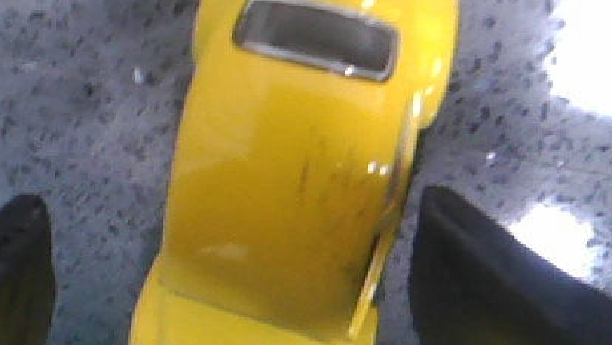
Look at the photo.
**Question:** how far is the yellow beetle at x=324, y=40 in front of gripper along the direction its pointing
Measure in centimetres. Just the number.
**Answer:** 0.5

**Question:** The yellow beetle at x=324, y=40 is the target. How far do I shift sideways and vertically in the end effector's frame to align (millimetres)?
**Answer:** 15 to the right / 38 up

